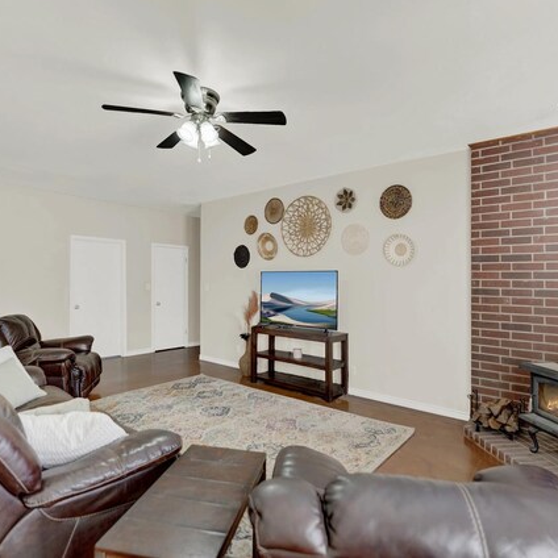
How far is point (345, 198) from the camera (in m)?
4.113
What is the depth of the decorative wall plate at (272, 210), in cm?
483.2
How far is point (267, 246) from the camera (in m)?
4.932
